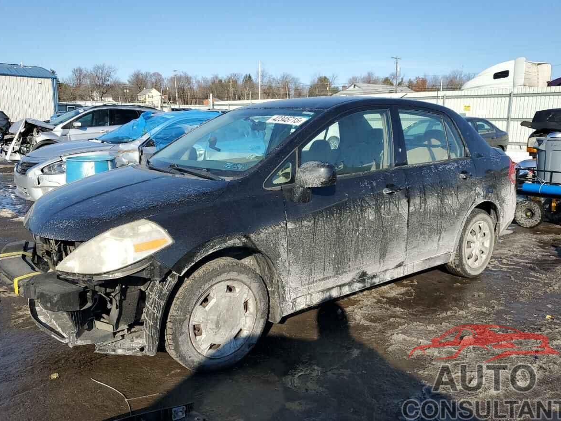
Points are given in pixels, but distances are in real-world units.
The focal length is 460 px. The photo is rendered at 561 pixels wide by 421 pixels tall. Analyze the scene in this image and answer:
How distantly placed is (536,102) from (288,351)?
817 inches

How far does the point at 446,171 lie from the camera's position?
4.36m

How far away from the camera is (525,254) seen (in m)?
6.05

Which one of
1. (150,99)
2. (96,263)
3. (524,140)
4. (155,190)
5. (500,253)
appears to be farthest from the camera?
(150,99)

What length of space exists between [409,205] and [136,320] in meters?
2.42

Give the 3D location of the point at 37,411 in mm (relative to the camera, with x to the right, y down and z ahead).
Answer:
(-1440, 1189, 2713)

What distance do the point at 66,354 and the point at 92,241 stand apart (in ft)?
4.05

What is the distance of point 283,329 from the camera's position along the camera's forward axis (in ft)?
12.4

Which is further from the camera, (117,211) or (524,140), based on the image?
(524,140)

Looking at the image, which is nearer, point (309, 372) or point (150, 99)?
point (309, 372)

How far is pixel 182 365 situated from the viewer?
9.72ft

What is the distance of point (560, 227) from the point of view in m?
7.62

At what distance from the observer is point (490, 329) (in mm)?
3866

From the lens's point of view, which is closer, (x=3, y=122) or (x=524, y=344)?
(x=524, y=344)

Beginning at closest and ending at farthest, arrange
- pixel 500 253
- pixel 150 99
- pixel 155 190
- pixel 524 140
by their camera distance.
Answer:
pixel 155 190
pixel 500 253
pixel 524 140
pixel 150 99

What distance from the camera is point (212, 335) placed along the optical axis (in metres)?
3.02

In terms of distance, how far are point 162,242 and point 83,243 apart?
18.1 inches

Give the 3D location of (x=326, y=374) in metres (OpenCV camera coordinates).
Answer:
(0.32, 1.12, 3.13)

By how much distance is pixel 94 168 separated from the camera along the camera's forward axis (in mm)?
5245

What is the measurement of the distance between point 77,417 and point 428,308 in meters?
3.03

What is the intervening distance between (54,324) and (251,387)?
1289 millimetres

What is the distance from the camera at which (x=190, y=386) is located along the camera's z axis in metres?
2.98

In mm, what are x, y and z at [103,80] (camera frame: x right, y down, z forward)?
(-24904, -18257, 64174)
